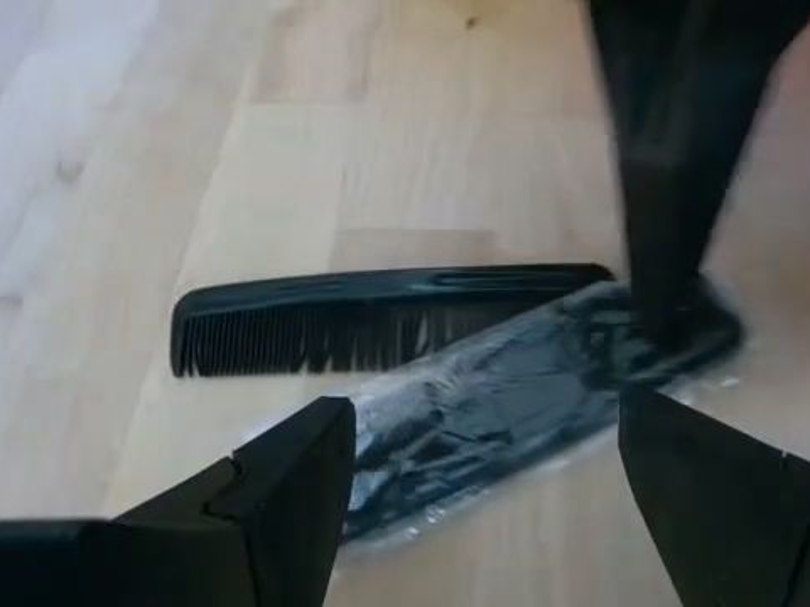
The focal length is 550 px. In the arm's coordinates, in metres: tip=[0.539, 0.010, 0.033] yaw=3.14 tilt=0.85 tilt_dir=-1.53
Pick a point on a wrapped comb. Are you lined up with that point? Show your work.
Wrapped comb: pixel (513, 397)
Going straight down, the gripper lands at: (480, 444)
Error right in the image ≈ 0.009 m
Error up in the image ≈ 0.012 m
Image right, in the arm's axes = (cos(yaw), sin(yaw)) = (cos(3.14), sin(3.14)) = (-1.000, 0.002)
Image up, in the arm's axes = (-sin(yaw), cos(yaw)) = (-0.002, -1.000)
Move = error right × image right + error up × image up = 0.009 × (-1.000, 0.002) + 0.012 × (-0.002, -1.000) = (-0.009, -0.012) m
Target = tip + move = (0.539, 0.010) + (-0.009, -0.012) = (0.530, -0.002) m
Length of the move = √((-0.009)² + (-0.012)²) = 0.015 m
Lined up (within 0.02 m)? 0.015 < 0.02, so yes
